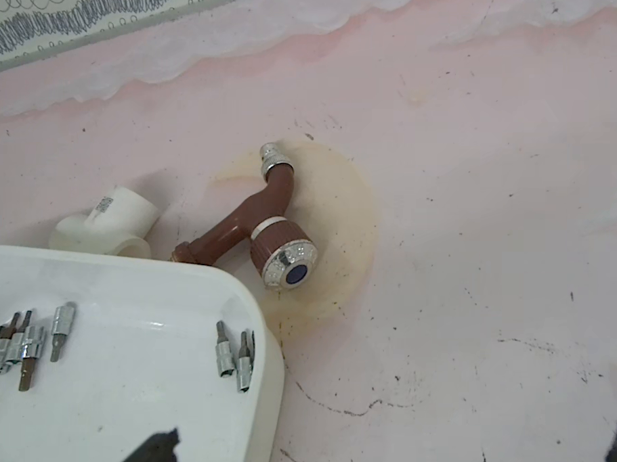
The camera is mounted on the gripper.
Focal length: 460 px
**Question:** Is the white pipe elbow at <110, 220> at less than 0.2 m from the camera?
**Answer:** no

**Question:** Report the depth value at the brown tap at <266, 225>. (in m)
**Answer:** It's about 0.305 m away.

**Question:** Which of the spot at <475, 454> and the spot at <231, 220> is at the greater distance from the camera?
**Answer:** My answer is the spot at <231, 220>.

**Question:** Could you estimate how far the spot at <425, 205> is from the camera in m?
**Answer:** That's 0.313 m.

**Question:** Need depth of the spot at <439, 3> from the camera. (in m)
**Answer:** About 0.391 m.

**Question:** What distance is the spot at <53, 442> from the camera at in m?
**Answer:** Maybe 0.321 m.

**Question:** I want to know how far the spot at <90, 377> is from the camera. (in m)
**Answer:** Its depth is about 0.332 m.

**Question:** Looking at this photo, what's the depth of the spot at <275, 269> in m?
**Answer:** Roughly 0.292 m from the viewpoint.

